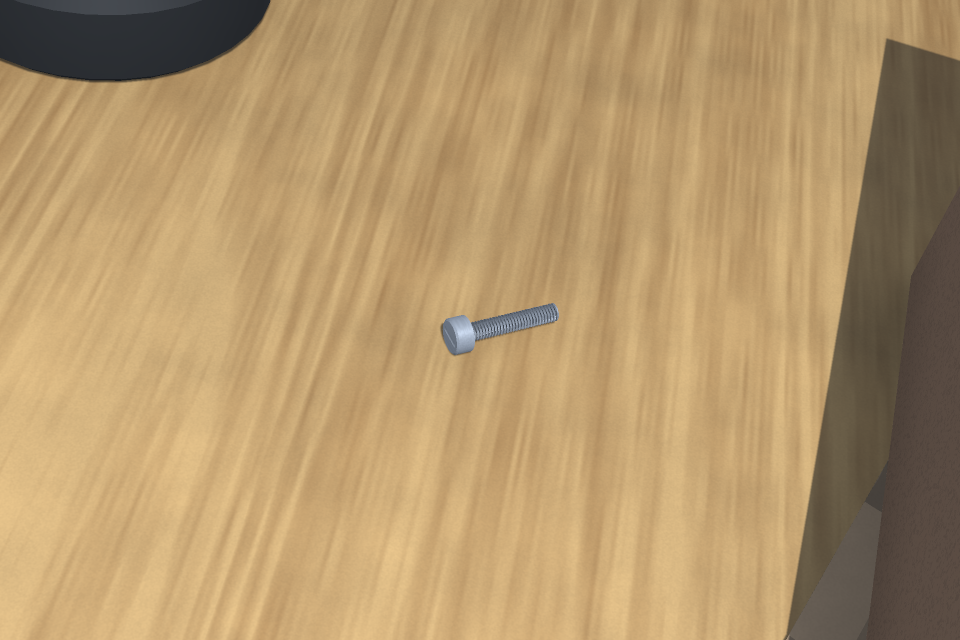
Looking at this photo, is the bolt @ [470, 332] or pixel [204, 44] farther from where the picture was taken?
Answer:
pixel [204, 44]
How far is pixel [175, 506] from me, looking through this camera? In cm, please. Number only.
Answer:
40.2
Depth of pixel [531, 80] from the viewer? In cm, please. Number only.
Answer:
54.9
Along the viewing direction, how far away is pixel [68, 34]? In cm, please. Number only.
Answer:
49.2
closer one? pixel [612, 23] / pixel [817, 420]
Answer:
pixel [817, 420]
depth from camera for pixel [230, 25]
In cm, please. Number only.
Answer:
52.0
